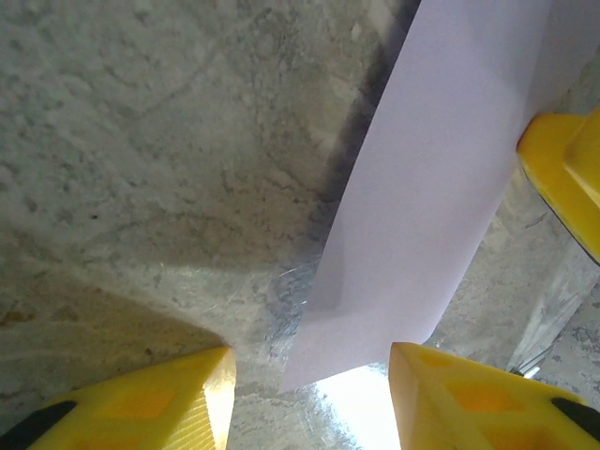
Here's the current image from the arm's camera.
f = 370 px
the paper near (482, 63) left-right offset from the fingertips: Right by 1.8 inches.
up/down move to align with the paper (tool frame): Up by 2.7 inches.
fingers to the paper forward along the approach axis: 1.4 inches.
